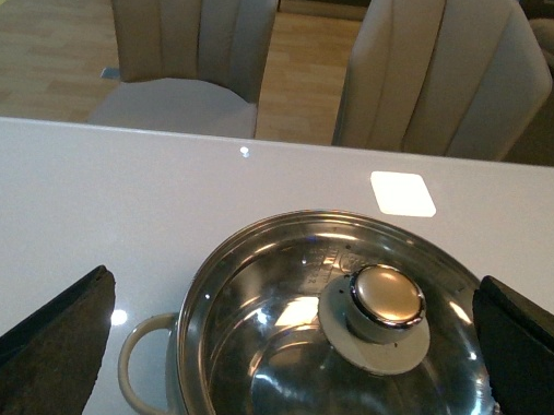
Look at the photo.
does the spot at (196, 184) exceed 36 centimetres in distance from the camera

yes

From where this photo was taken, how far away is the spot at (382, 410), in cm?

35 centimetres

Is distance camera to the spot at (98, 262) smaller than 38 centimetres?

no

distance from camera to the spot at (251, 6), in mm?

1204 millimetres

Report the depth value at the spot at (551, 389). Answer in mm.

82 millimetres

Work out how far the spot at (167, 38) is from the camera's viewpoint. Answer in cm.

134 centimetres

